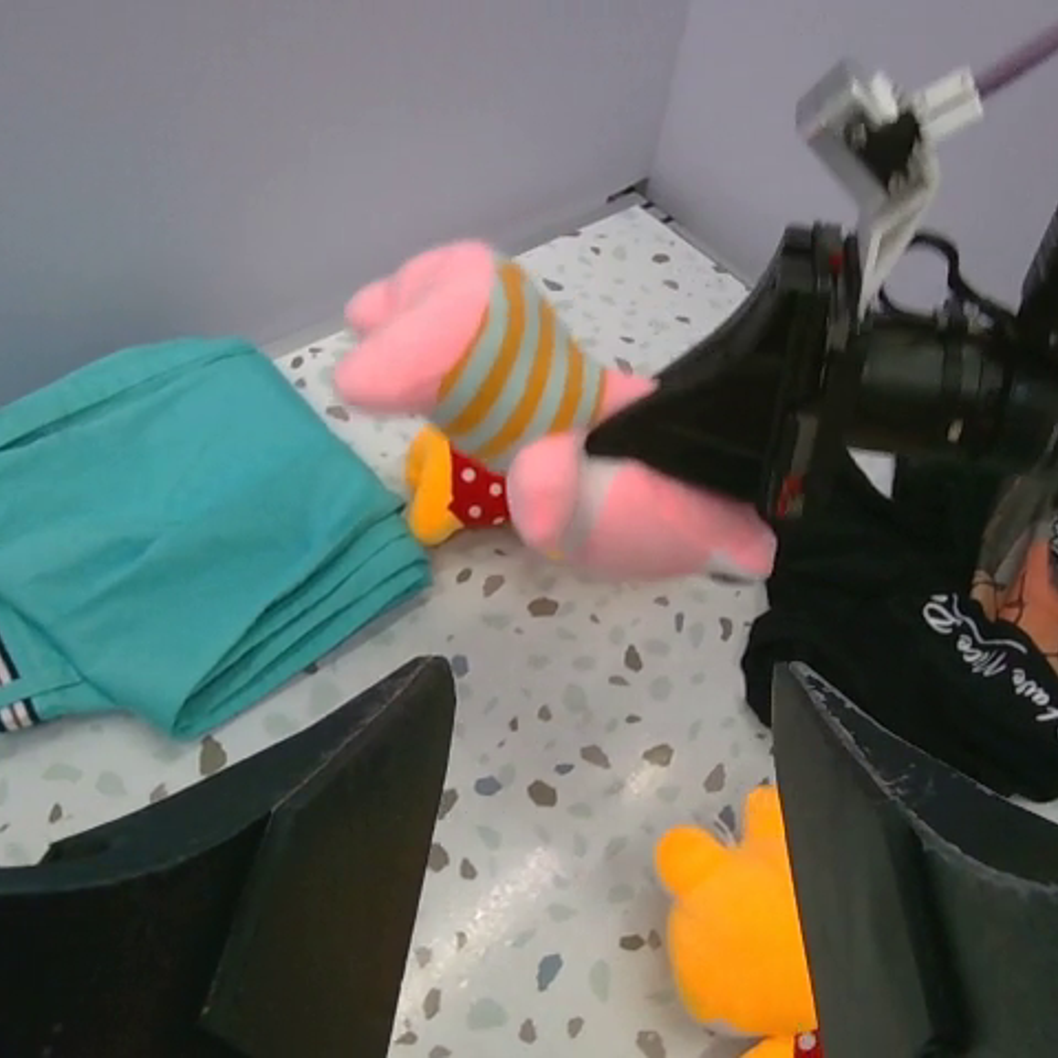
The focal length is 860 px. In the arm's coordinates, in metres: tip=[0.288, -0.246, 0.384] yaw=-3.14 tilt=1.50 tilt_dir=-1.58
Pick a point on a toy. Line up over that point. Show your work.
Toy: at (735, 920)
Where the gripper would land: (505, 1022)
Error right in the picture ≈ 0.105 m
Error up in the picture ≈ 0.036 m
Picture right, in the arm's axes = (cos(yaw), sin(yaw)) = (cos(-3.14), sin(-3.14)) = (-1.000, -0.002)
Picture up, in the arm's axes = (-sin(yaw), cos(yaw)) = (0.002, -1.000)
Move = error right · picture right + error up · picture up = 0.105 · (-1.000, -0.002) + 0.036 · (0.002, -1.000) = (-0.105, -0.036) m
Target = tip + move = (0.288, -0.246) + (-0.105, -0.036) = (0.183, -0.282) m
Length of the move = √((-0.105)² + (-0.036)²) = 0.111 m
Lined up before the move (within 0.02 m)? 0.111 ≥ 0.02, so no
